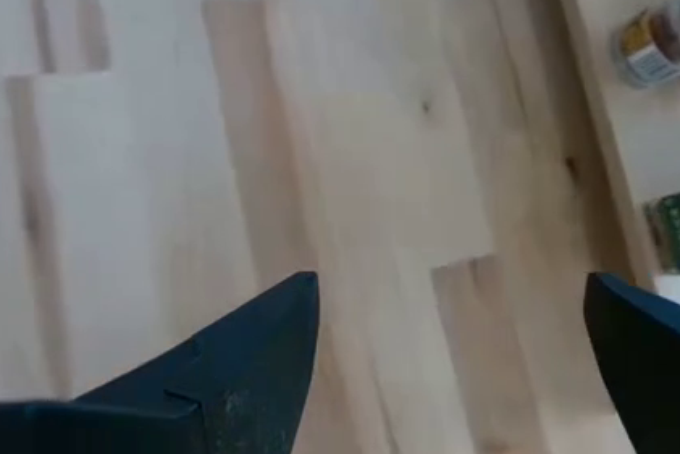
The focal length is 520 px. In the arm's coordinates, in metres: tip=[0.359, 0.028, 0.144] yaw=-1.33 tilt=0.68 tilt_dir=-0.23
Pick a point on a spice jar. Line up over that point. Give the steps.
Spice jar: pixel (677, 33)
Going straight down, the gripper lands at: (314, 311)
Error right in the picture ≈ 0.163 m
Error up in the picture ≈ 0.139 m
Picture right, in the arm's axes = (cos(yaw), sin(yaw)) = (cos(-1.33), sin(-1.33)) = (0.238, -0.971)
Picture up, in the arm's axes = (-sin(yaw), cos(yaw)) = (0.971, 0.238)
Move = error right × picture right + error up × picture up = 0.163 × (0.238, -0.971) + 0.139 × (0.971, 0.238) = (0.174, -0.125) m
Goal = tip + move = (0.359, 0.028) + (0.174, -0.125) = (0.533, -0.097) m
Length of the move = √(0.174² + (-0.125)²) = 0.214 m
Lined up already (within 0.02 m)? 0.214 ≥ 0.02, so no
